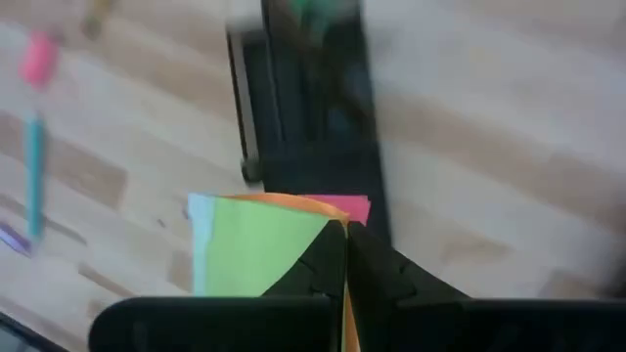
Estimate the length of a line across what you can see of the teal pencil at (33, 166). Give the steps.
Real span ≈ 13.7 cm
Edges: (33, 118), (33, 242)
Span in the image = 242 - 118 = 124 px
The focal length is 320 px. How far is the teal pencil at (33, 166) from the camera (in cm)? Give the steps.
Distance = focal length · real span / span in the image = 320 · 13.7 / 124 = 35.4 cm
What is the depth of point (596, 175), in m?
0.241
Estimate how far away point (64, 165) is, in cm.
33.3
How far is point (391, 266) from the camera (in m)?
0.071
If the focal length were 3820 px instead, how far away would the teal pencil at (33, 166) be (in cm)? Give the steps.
Distance = focal length · real span / span in the image = 3820 · 13.7 / 124 = 422.0 cm
